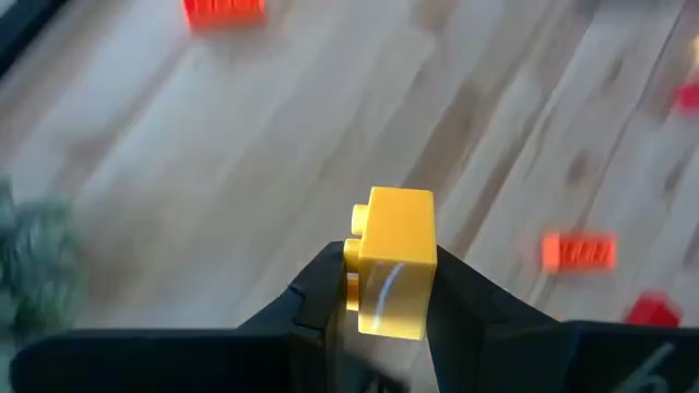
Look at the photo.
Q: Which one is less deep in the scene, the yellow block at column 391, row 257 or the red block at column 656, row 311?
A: the yellow block
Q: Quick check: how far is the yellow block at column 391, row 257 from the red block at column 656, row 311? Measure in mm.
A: 409 millimeters
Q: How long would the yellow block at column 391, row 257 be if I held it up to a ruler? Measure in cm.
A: 4 centimeters
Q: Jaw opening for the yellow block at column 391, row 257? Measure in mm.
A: 23 millimeters
